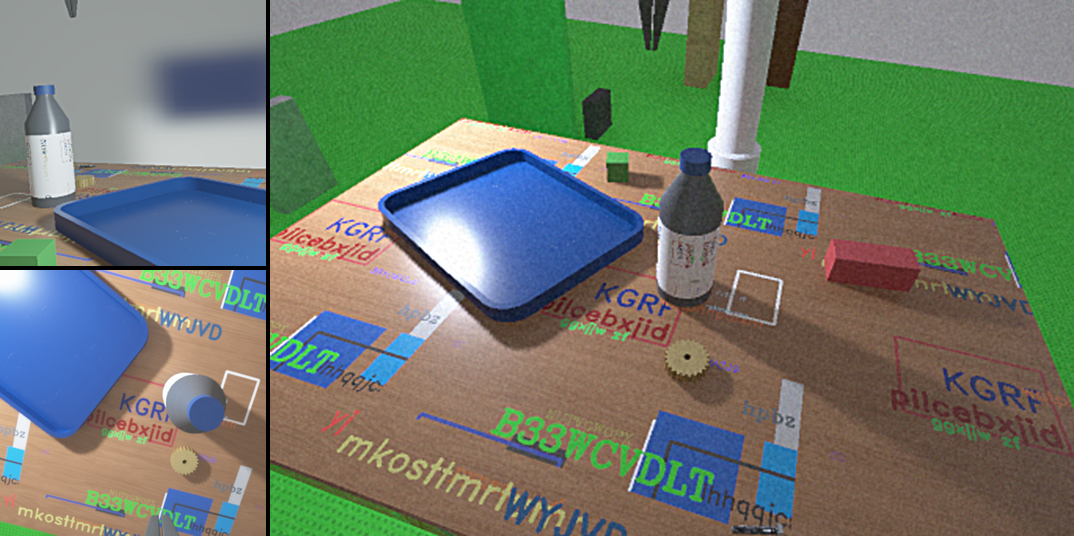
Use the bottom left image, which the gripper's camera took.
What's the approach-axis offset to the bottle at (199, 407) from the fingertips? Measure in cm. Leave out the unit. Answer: 9.5
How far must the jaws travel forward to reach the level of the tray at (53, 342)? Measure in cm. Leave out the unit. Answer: 27.0
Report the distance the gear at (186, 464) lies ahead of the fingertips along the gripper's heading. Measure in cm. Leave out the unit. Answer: 25.3
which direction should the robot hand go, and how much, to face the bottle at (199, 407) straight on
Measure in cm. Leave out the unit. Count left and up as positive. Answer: [-3.8, +3.4]
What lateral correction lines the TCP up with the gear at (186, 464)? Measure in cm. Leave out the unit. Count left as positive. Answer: -5.5
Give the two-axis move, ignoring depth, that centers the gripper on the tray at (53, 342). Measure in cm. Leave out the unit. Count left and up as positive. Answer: [+15.2, +10.6]
